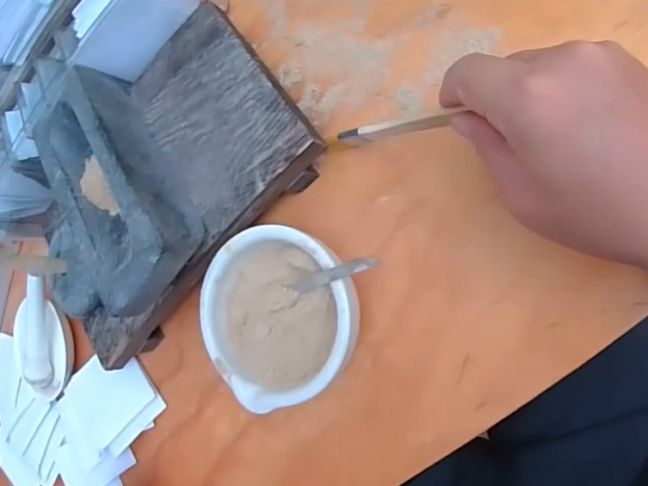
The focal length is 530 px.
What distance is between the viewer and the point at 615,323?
9.68 inches

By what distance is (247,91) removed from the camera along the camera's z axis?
313 mm

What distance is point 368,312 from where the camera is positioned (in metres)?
0.308

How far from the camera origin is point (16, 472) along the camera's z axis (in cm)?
46.0

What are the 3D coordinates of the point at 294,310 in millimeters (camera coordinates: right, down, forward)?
(-17, 37, 294)

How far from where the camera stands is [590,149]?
0.508 feet

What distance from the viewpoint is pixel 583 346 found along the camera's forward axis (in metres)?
0.252

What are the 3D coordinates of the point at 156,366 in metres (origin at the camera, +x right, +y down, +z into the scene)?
(-0.134, 0.091, 0.392)

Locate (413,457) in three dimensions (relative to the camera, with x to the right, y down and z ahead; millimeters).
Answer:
(50, 126, 291)

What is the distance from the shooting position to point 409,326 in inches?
11.66

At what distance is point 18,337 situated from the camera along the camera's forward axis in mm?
446

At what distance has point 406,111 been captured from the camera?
1.003 feet
